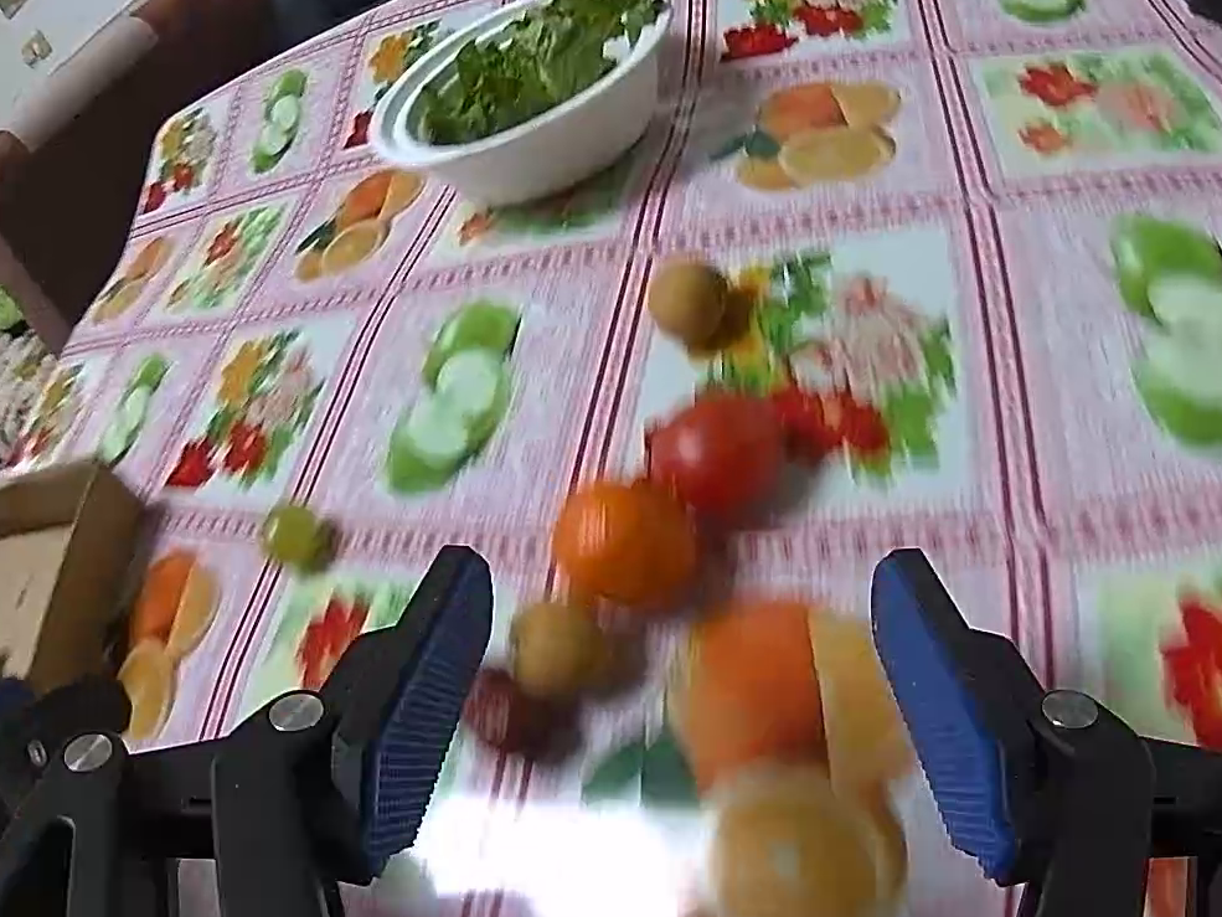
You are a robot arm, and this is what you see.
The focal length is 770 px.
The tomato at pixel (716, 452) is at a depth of 188mm.
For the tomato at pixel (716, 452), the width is 34mm.
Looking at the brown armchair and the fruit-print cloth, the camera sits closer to the fruit-print cloth.
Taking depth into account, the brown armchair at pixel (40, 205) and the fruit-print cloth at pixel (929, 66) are 1476mm apart.
